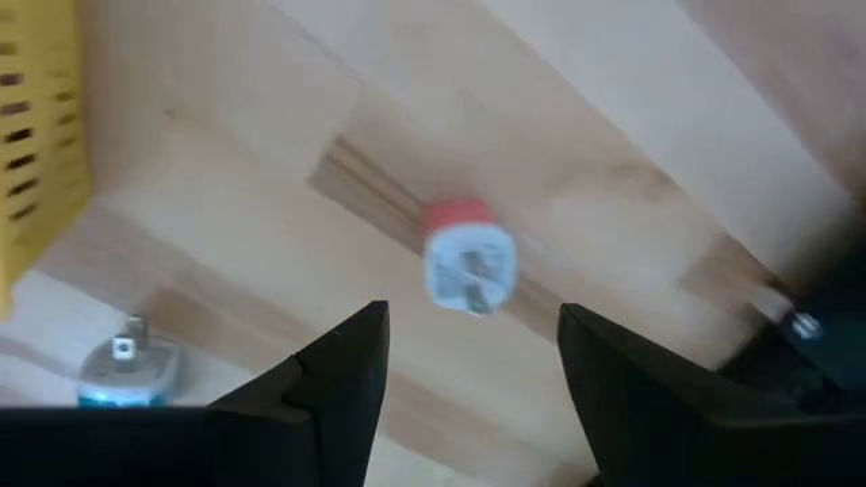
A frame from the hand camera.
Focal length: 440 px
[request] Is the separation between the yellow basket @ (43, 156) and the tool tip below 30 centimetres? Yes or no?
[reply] Yes
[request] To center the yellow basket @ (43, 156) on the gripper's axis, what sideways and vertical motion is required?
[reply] 12.1 centimetres left and 3.6 centimetres up
